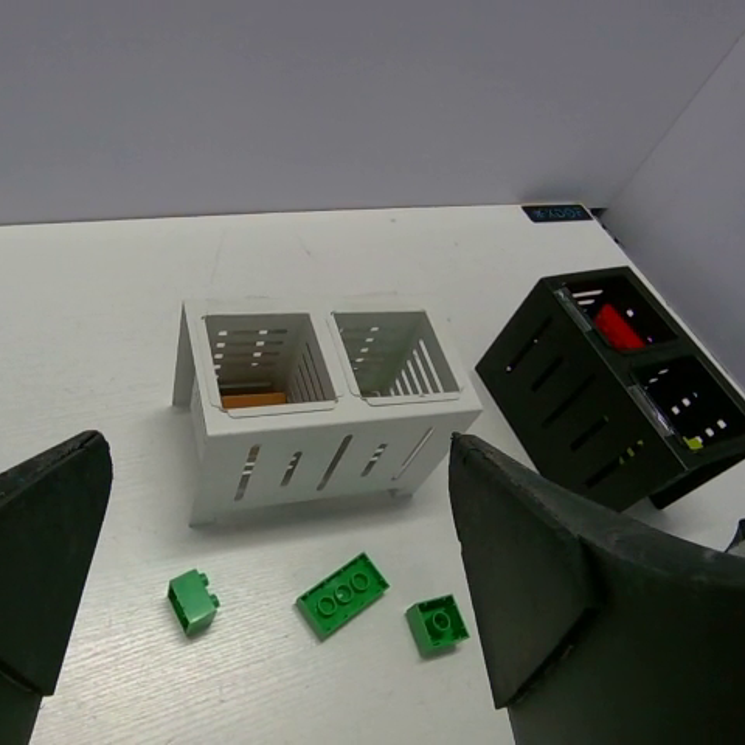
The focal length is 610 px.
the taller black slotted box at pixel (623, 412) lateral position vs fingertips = Right: 25.1 cm
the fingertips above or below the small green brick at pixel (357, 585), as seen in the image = Above
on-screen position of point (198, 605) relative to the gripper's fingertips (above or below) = Below
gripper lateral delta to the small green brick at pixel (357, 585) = Right: 4.8 cm
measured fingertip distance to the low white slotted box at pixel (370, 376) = 36.4 cm
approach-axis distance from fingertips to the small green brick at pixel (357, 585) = 8.4 cm
